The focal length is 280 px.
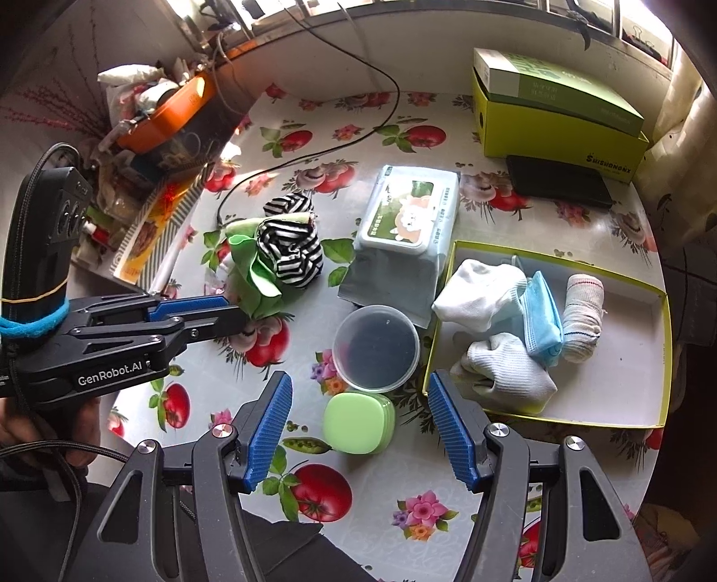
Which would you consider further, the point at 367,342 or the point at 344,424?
the point at 367,342

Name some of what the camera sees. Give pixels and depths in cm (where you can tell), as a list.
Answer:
- clear round tub (377,347)
- rolled sock (583,314): 18.3 cm
- green case (359,423): 19.5 cm
- yellow-green carton (556,117): 22.1 cm
- green cloth (256,278): 28.7 cm
- black wallet (560,181): 27.3 cm

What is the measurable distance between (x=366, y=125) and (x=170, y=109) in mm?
420

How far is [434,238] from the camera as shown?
0.23m

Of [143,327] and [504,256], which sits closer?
[143,327]

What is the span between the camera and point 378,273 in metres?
0.25

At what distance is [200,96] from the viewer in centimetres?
41.6

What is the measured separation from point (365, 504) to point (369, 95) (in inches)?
26.43

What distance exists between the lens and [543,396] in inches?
7.00

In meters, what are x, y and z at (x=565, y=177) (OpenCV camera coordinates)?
(0.290, -0.178, 0.273)

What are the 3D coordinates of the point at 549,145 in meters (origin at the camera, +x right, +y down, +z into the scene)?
(0.267, -0.222, 0.268)

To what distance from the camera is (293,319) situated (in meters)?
0.31

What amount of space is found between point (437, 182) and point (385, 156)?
16.5cm

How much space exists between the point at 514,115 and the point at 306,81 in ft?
1.44

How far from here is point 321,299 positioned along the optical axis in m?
0.31

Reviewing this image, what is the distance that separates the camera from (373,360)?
215 millimetres

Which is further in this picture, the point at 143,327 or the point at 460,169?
the point at 460,169

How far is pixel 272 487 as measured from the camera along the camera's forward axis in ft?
0.81
